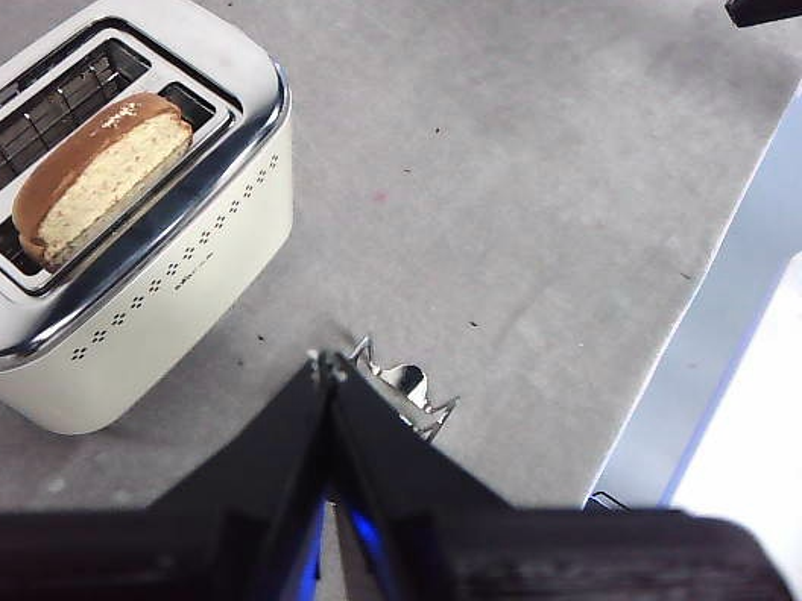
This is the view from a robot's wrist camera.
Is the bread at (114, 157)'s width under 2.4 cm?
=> No
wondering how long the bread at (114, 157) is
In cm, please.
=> 10.9 cm
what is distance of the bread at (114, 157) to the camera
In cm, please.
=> 36.0 cm
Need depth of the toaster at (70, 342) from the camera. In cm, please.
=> 35.8 cm
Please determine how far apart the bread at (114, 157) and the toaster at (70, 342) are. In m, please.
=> 0.099 m
